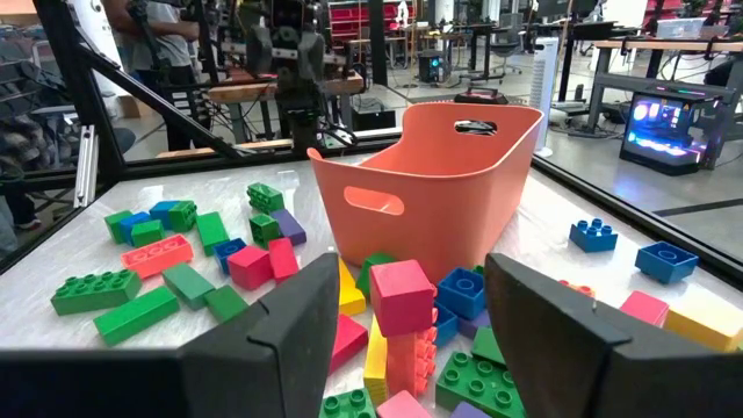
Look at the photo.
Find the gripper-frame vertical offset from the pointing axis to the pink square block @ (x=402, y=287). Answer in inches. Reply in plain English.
Move 2.3 inches down.
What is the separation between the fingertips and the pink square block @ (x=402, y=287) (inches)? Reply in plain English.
I estimate 4.1 inches.
